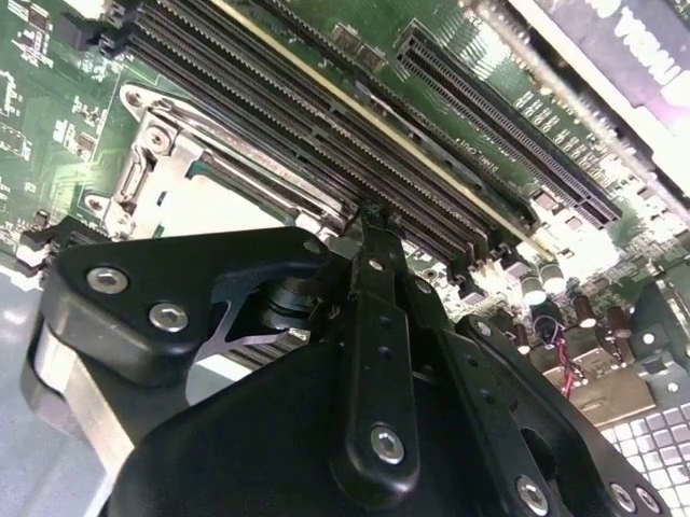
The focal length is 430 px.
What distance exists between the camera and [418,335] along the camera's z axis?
103 mm

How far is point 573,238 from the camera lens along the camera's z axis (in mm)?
155

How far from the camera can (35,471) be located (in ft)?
0.544

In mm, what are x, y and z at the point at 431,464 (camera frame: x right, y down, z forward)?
(15, 34, 70)

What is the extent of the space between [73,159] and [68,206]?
0.085 ft

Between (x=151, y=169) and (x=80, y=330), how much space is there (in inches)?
3.96

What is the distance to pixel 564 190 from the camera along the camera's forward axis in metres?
0.132

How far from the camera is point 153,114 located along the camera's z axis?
138 mm

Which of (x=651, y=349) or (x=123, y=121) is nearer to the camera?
(x=123, y=121)

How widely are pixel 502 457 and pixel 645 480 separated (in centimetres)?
3.8

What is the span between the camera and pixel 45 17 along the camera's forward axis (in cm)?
12.6

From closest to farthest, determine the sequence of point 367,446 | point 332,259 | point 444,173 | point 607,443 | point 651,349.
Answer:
point 367,446 → point 607,443 → point 332,259 → point 444,173 → point 651,349

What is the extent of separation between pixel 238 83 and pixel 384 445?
11.2 centimetres

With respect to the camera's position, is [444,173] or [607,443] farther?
[444,173]

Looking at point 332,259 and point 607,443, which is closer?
point 607,443

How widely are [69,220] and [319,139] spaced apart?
4.65 inches

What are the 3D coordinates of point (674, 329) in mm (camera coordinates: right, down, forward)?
(126, 28, 160)

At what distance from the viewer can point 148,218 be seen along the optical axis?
0.544 feet

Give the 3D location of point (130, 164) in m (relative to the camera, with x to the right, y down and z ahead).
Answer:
(-0.076, -0.033, 0.152)

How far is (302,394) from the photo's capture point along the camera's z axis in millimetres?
72

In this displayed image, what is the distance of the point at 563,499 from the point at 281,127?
0.401ft

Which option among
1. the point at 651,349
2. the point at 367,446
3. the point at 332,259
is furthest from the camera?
the point at 651,349

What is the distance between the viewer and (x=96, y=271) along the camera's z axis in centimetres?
7.1
